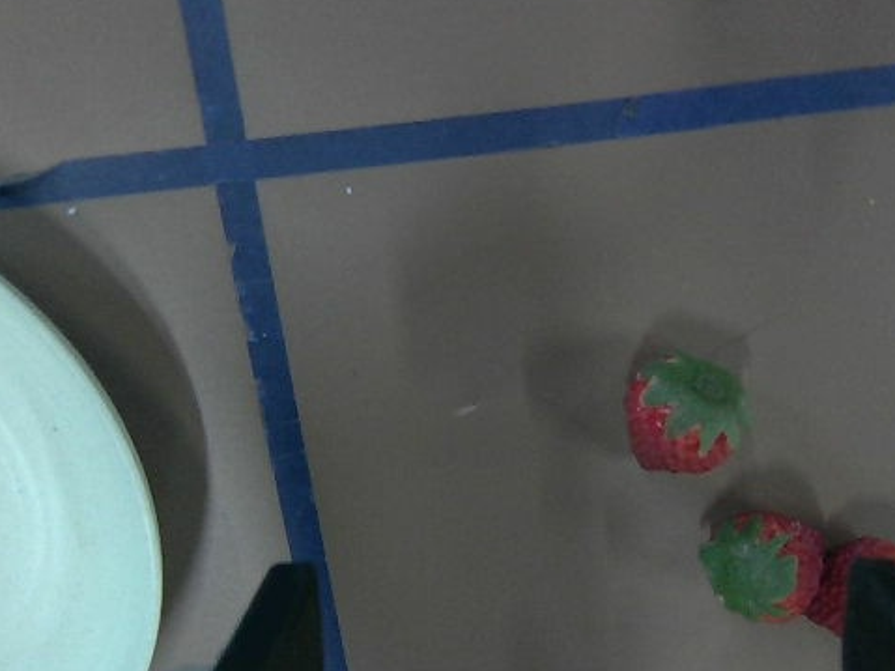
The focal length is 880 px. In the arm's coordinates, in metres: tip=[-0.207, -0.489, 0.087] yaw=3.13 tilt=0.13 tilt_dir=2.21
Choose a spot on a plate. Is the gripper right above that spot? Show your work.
Plate: at (30, 529)
Spot straight below the gripper: (539, 418)
Gap right in the image ~ -0.138 m
Gap up in the image ~ -0.023 m
Image right, in the arm's axes = (cos(yaw), sin(yaw)) = (cos(3.13), sin(3.13)) = (-1.000, 0.012)
Image up, in the arm's axes = (-sin(yaw), cos(yaw)) = (-0.012, -1.000)
Move = gap right * image right + gap up * image up = -0.138 * (-1.000, 0.012) + (-0.023) * (-0.012, -1.000) = (0.138, 0.021) m
Goal = tip + move = (-0.207, -0.489) + (0.138, 0.021) = (-0.069, -0.468) m
Distance to move = sqrt(0.138**2 + 0.021**2) = 0.140 m
Lined up (within 0.02 m)? 0.140 >= 0.02, so no
